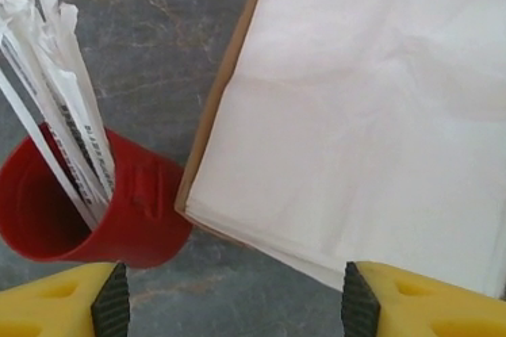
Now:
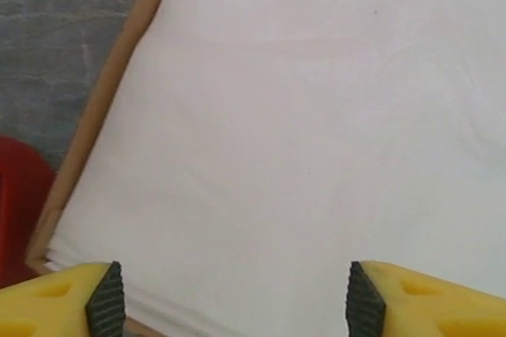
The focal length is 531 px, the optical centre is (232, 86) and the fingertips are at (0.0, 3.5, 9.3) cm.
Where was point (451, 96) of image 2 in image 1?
[408, 94]
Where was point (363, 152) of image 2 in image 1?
[357, 133]
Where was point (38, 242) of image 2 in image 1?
[180, 201]
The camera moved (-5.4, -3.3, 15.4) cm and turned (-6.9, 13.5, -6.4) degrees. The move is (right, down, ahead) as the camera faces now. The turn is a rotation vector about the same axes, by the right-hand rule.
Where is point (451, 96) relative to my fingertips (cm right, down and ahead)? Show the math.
In image 1: (408, 94)
Lens distortion: small
With the camera's turn undone = (408, 94) rotated by (6.9, -13.5, 6.4) degrees = (279, 43)
Disparity in x = 279 - 451 = -172 px
Pixels from centre = 279 - 232 = 47 px
Depth = (focal length * move right - pixels from centre * move ahead) / disparity = (531 * (-5.4) - 47 * 15.4) / (-172) = (-2867.4 - 723.8) / (-172) = -3591.2 / (-172) = 20.9 cm
Right of the camera = (x - centre x) * depth / focal length = (451 - 232) * 20.9 / 531 = 8.6 cm
Down from the camera = (y - centre y) * depth / focal length = (96 - 86) * 20.9 / 531 = 0.4 cm
From the fingertips = (right, down, depth) - fingertips = (8.6, 0.4, 20.9) - (0.0, 3.5, 9.3) = (8.6, -3.1, 11.6) cm
Is that point where the fingertips would close? no
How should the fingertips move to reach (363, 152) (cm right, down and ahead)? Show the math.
In image 1: (357, 133)
Lens distortion: small
With the camera's turn undone = (357, 133) rotated by (6.9, -13.5, 6.4) degrees = (227, 75)
Disparity in x = 227 - 363 = -136 px
Pixels from centre = 227 - 232 = -5 px
Depth = (focal length * move right - pixels from centre * move ahead) / disparity = (531 * (-5.4) - (-5) * 15.4) / (-136) = (-2867.4 - (-77)) / (-136) = -2790.4 / (-136) = 20.5 cm
Right of the camera = (x - centre x) * depth / focal length = (363 - 232) * 20.5 / 531 = 5.1 cm
Down from the camera = (y - centre y) * depth / focal length = (152 - 86) * 20.5 / 531 = 2.5 cm
From the fingertips = (right, down, depth) - fingertips = (5.1, 2.5, 20.5) - (0.0, 3.5, 9.3) = (5.1, -1.0, 11.2) cm
Is that point where the fingertips would close? no
